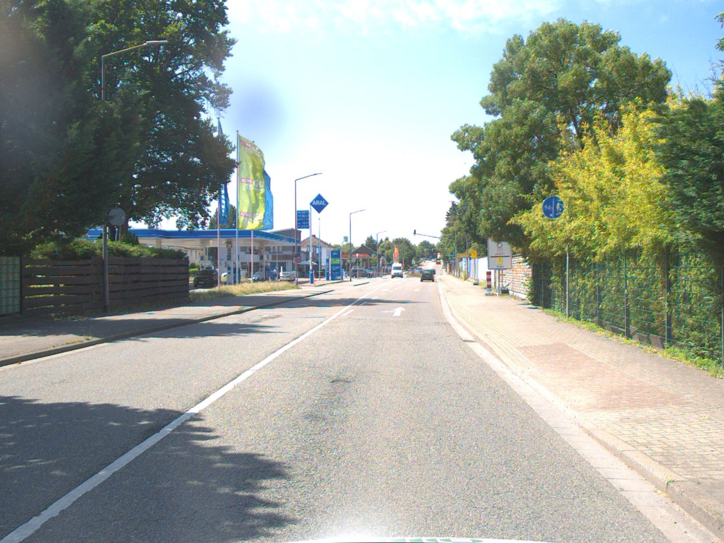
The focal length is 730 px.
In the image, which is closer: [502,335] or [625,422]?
[625,422]

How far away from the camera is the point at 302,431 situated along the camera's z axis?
7.26 meters

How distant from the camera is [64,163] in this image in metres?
17.8

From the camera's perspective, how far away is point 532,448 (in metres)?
6.45

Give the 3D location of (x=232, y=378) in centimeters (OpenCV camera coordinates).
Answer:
(-186, 147, 1058)

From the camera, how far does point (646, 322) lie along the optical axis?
14.3m

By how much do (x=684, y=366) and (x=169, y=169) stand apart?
27.1 meters

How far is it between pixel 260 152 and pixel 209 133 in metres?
12.4

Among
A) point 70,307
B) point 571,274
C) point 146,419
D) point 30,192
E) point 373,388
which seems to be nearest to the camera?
point 146,419

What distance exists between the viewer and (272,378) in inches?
415

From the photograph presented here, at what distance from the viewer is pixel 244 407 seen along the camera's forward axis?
27.6 ft

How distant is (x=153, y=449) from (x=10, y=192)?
16607mm

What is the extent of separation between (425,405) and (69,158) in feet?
42.3

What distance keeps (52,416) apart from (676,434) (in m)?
6.47

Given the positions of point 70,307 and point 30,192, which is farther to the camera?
point 70,307

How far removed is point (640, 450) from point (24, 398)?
284 inches

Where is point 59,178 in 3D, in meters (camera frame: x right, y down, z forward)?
(-7.27, -2.15, 17.83)

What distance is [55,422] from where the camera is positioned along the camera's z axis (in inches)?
303

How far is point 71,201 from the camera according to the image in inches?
730

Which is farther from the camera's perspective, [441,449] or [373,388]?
[373,388]

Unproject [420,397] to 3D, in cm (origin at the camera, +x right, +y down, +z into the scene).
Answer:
(72, 146, 892)

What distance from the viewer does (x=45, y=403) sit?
8.78 meters

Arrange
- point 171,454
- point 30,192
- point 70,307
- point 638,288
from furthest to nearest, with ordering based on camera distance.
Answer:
point 70,307
point 30,192
point 638,288
point 171,454
